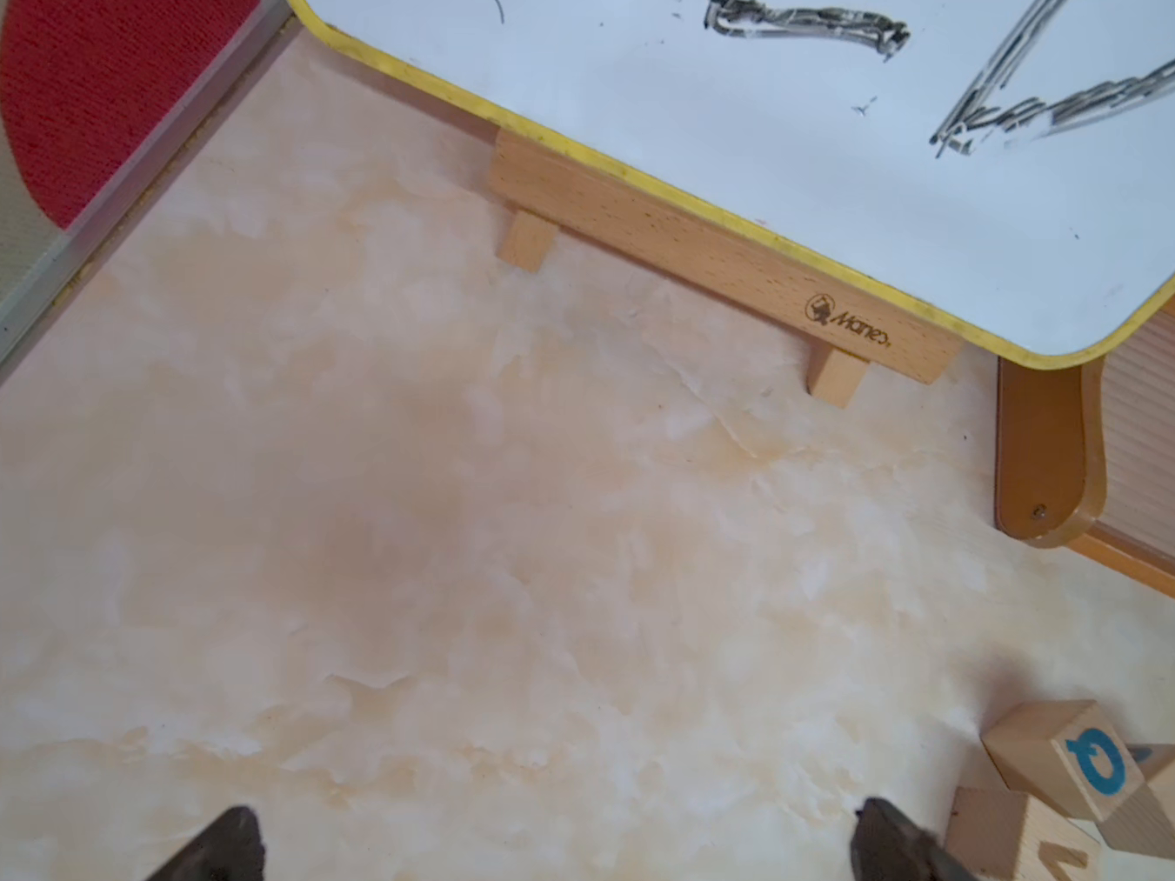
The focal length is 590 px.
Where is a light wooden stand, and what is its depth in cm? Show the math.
Pixel: (561, 193)
Opposite edges: (491, 189), (924, 383)
Size in the image = sqrt((924 - 491)^2 + (383 - 189)^2) = 474 px
Actual size ≈ 18.5 cm
Distance from the camera = focal length * actual size / size in the image = 590 * 18.5 / 474 = 23.0 cm
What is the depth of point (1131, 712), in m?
0.259
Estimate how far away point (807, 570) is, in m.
0.247
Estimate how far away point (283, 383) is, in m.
0.225
